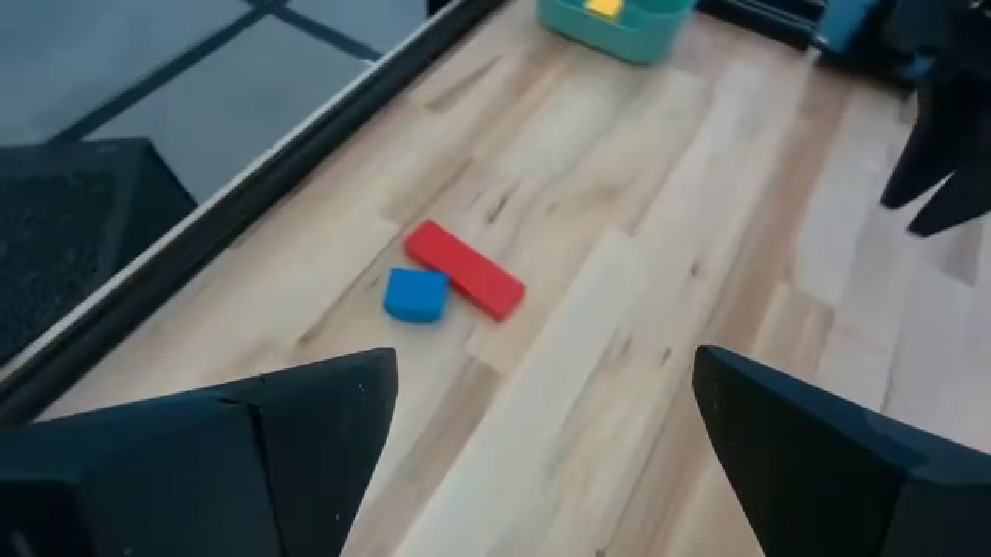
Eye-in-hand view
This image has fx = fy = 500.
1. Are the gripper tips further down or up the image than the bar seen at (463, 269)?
down
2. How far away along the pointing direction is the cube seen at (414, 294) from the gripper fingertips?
21.4 centimetres
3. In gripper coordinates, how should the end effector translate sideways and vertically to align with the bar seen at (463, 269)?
3.7 centimetres left; 5.6 centimetres down
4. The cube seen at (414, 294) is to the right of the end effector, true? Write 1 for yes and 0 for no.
0
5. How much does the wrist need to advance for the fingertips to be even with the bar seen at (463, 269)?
23.8 centimetres
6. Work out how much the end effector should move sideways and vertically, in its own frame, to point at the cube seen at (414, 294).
6.8 centimetres left; 6.5 centimetres down
